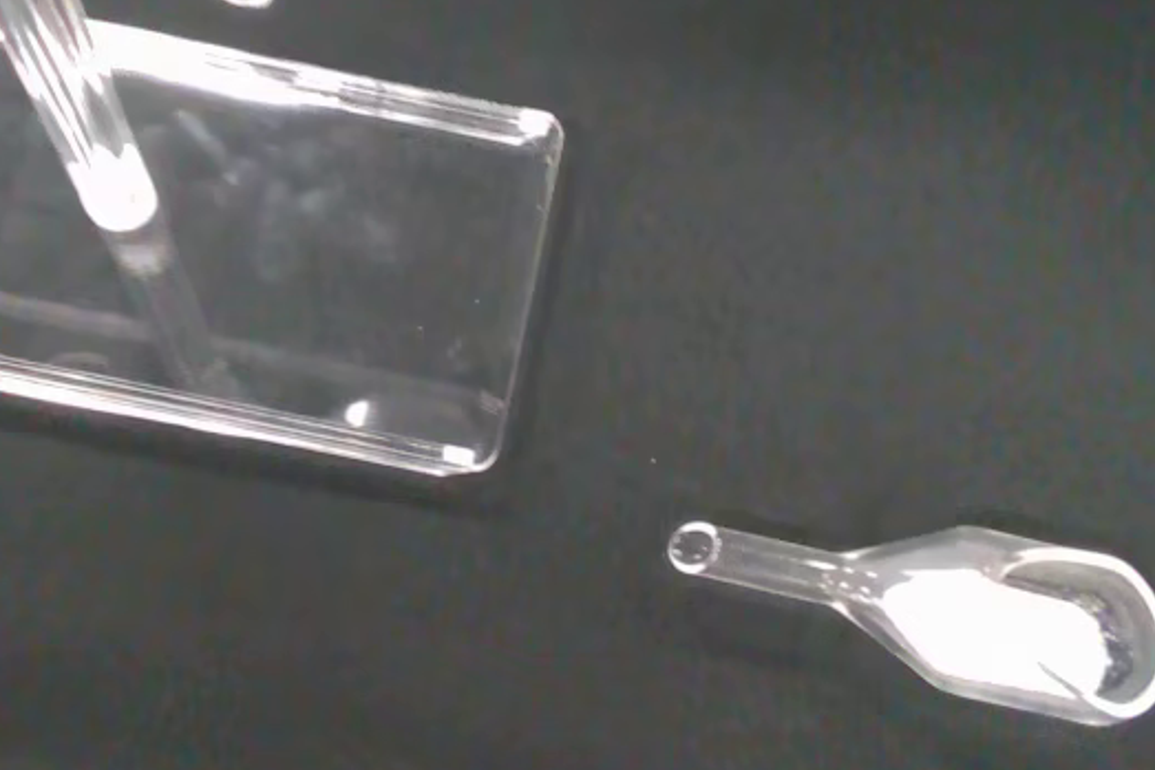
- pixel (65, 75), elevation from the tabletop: 6 cm
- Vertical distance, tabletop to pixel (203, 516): 0 cm
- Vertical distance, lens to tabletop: 30 cm
